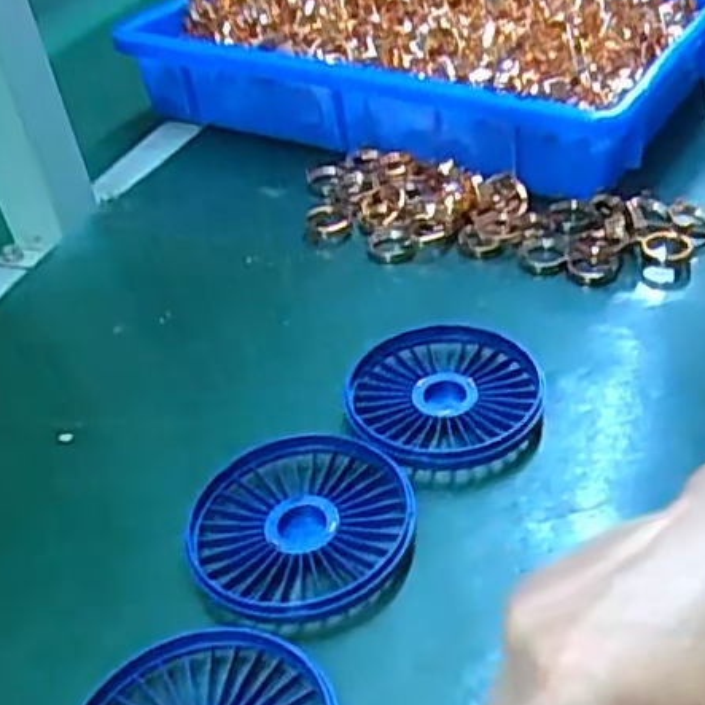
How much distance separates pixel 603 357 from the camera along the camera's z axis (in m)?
0.441

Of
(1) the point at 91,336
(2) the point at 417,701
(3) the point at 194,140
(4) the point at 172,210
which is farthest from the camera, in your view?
(3) the point at 194,140

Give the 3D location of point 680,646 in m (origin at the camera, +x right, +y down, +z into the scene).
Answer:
(0.084, 0.075, 0.230)

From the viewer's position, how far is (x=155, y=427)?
0.441m

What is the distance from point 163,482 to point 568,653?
0.228 m

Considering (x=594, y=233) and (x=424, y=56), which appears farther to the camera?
(x=424, y=56)

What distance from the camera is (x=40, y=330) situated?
18.98 inches

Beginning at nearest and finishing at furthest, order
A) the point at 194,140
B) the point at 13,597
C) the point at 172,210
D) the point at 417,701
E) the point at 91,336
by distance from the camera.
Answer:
the point at 417,701 → the point at 13,597 → the point at 91,336 → the point at 172,210 → the point at 194,140

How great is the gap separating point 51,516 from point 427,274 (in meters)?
0.223

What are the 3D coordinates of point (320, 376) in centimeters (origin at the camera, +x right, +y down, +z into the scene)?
(-1.5, 1.2, 45.7)

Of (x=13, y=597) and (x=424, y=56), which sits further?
(x=424, y=56)

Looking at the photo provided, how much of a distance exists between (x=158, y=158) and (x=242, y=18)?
0.111m

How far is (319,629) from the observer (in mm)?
338

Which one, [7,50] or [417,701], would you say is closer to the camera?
[417,701]

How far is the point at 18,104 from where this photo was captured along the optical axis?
52.7 centimetres

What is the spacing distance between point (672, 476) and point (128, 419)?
0.805ft

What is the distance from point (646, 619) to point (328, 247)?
1.093 feet

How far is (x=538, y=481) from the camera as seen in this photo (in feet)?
1.260

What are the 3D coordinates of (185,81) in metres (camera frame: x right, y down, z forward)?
(-0.105, -0.173, 0.622)

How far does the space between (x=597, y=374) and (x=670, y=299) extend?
2.85 inches

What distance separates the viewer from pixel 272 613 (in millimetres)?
336

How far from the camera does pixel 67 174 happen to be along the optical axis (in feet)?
1.856

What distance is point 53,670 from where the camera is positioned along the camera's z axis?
0.342 m
